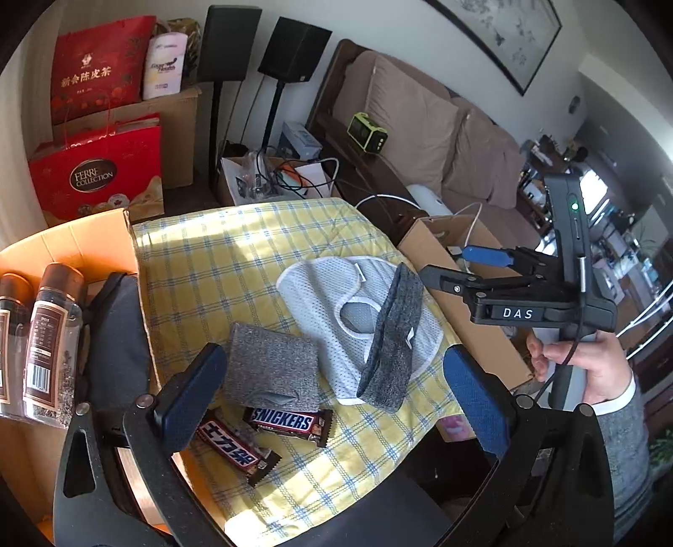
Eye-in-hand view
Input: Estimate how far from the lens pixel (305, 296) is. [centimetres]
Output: Somewhere near 29.5 cm.
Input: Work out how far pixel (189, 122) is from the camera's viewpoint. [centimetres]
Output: Pixel (189, 122) sits about 46.8 cm away.
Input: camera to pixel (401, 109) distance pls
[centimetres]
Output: About 81.8 cm from the camera.
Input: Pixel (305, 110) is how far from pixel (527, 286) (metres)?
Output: Close to 1.091 m.
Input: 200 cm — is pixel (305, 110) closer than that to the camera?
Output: Yes
